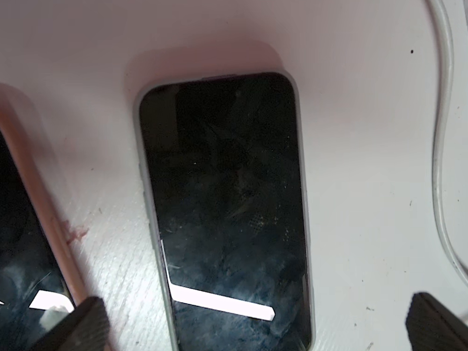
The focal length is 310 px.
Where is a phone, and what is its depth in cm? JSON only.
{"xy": [219, 136], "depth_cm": 14.0}
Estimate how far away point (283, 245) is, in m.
0.157
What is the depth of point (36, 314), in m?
0.123
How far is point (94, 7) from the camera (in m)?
0.126
